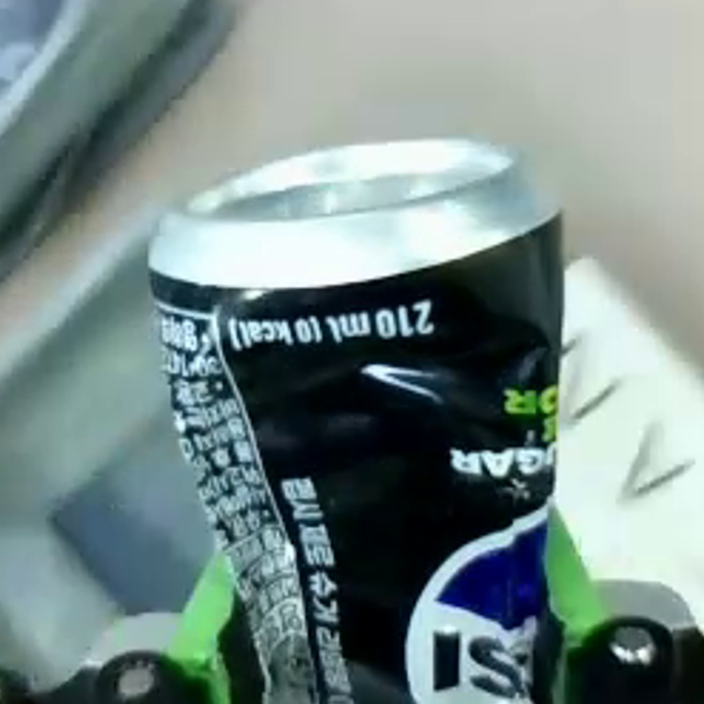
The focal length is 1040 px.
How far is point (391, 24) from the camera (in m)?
0.377
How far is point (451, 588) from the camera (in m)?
0.118
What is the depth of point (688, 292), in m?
0.363
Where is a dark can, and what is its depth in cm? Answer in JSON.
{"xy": [357, 297], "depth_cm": 10.8}
